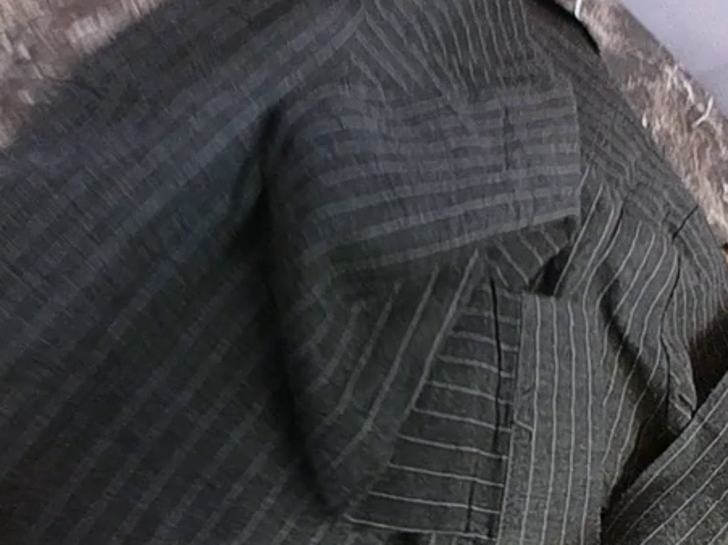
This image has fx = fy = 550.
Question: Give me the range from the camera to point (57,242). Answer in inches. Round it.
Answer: 6 in

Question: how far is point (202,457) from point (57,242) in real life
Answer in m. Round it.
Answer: 0.09 m

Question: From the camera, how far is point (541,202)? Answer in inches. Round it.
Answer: 9 in

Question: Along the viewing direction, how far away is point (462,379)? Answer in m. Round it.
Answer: 0.21 m

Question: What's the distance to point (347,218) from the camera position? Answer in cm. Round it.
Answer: 19 cm

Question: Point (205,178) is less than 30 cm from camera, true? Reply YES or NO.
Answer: YES

